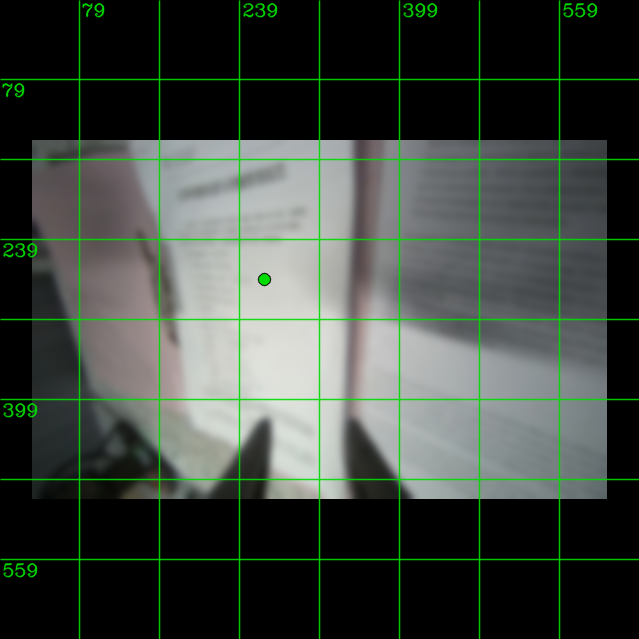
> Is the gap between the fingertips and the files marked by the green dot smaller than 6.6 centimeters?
No
